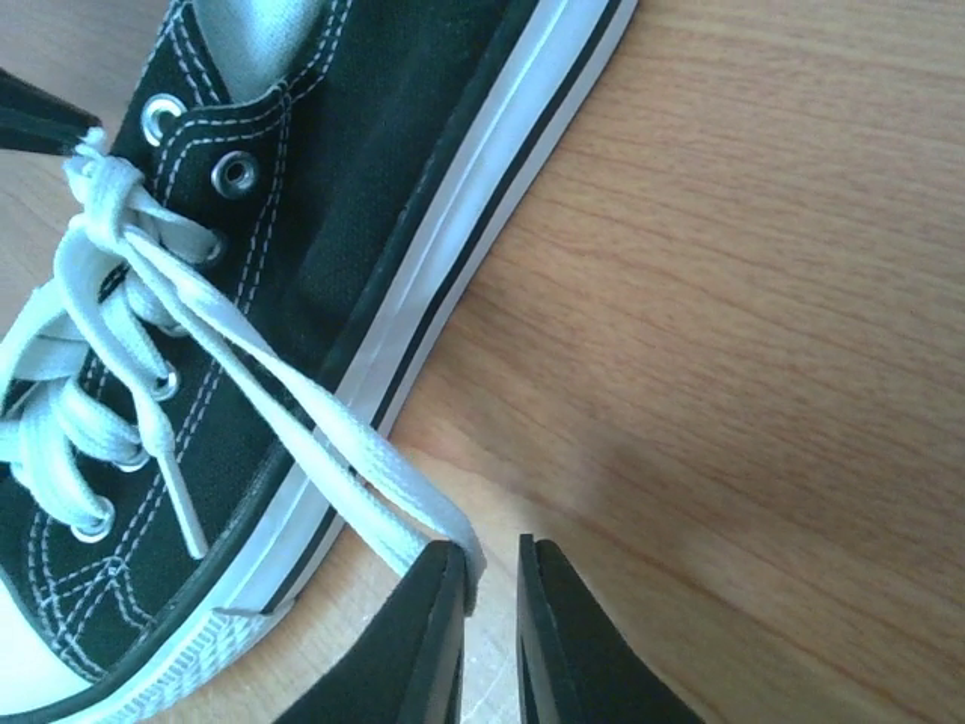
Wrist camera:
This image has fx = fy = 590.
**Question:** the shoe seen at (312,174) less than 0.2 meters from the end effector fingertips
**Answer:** yes

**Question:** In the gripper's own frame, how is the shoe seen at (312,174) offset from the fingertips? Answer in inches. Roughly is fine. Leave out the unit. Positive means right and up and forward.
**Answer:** -1, 2, 2

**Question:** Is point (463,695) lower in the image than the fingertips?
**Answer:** yes

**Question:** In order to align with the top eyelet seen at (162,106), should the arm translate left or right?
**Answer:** left

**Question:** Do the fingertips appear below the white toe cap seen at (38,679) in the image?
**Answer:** no

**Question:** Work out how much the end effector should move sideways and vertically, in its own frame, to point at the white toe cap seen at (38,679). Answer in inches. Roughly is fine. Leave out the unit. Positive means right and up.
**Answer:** -4, -2

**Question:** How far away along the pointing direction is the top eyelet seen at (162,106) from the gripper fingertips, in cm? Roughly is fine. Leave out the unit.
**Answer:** 5

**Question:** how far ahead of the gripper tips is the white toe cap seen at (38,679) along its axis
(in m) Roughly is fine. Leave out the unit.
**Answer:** 0.01

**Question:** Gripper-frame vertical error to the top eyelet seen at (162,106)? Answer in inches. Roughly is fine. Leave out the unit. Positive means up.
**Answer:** 3

